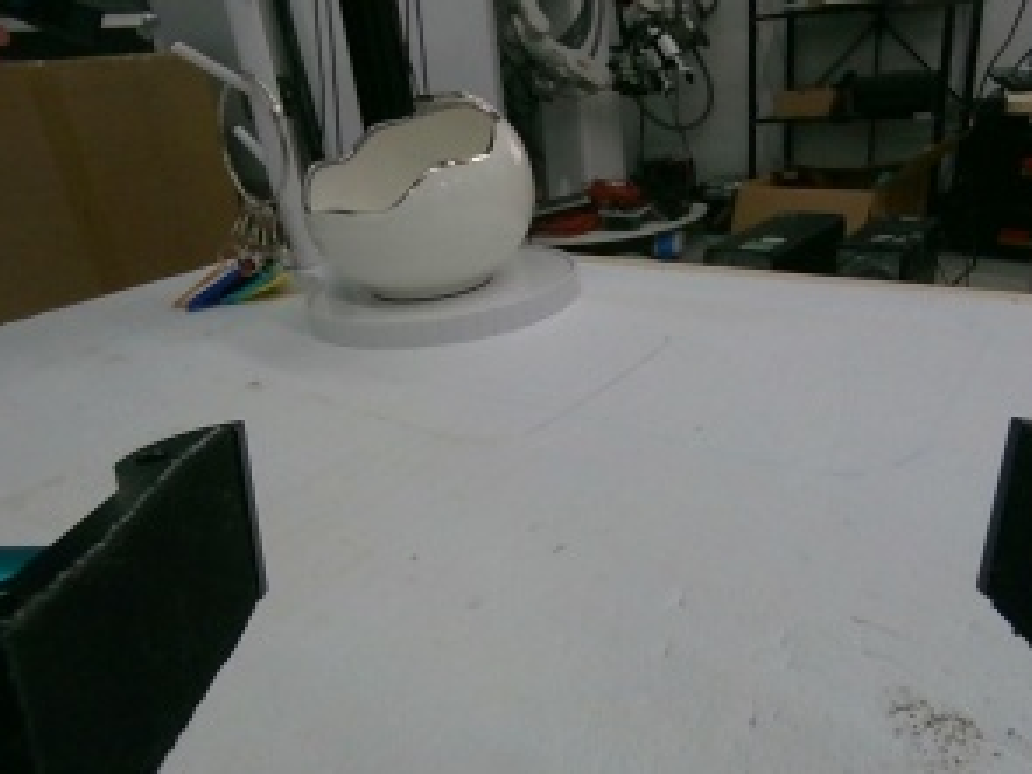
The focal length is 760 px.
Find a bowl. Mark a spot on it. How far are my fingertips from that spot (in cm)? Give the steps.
Where the fingertips would meet: at (598, 463), depth ≈ 11.2 cm
Bowl: at (418, 201), depth ≈ 39.0 cm
Ahead = object depth - fingertip depth = 39.0 - 11.2 = 27.8 cm
Right of the fingertips ≈ -7.0 cm
Down from the fingertips ≈ -11.8 cm
Total distance = sqrt(ahead^2 + right^2 + down^2) = sqrt(27.8^2 + (-7.0)^2 + (-11.8)^2) = 31.0 cm
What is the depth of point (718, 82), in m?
3.106
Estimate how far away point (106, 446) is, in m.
0.335
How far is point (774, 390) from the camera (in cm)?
31.0
